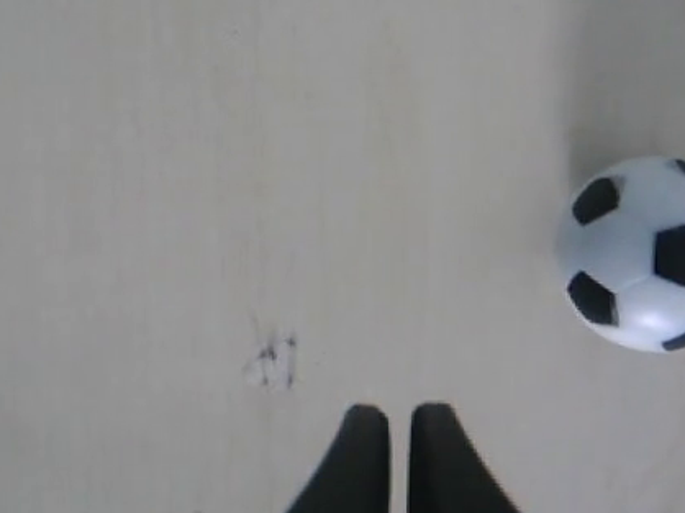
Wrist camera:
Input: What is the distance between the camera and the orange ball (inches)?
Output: Not in frame.
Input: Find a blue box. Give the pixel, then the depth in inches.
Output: Can't see any blue box.
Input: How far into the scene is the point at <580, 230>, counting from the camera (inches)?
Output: 5.4
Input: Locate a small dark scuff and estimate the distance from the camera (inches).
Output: <272, 361>, 6.7 inches
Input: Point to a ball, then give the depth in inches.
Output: <657, 254>, 5.1 inches
